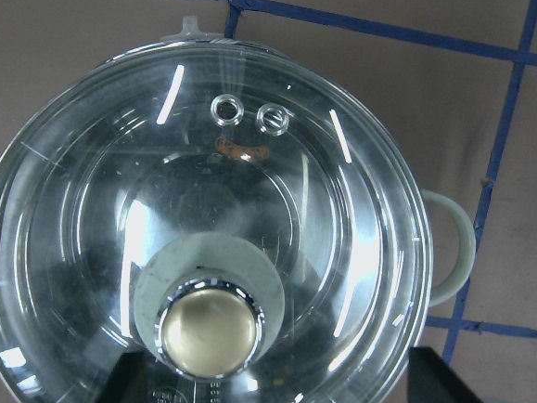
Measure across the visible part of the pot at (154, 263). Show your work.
Physical span ≈ 23.3 cm
Edges: (17, 136), (388, 390)
Apparent span = sqrt((388 - 17)^2 + (390 - 136)^2) = 450 px
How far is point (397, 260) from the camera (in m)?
0.238
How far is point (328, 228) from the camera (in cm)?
25.0
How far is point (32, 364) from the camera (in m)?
0.222
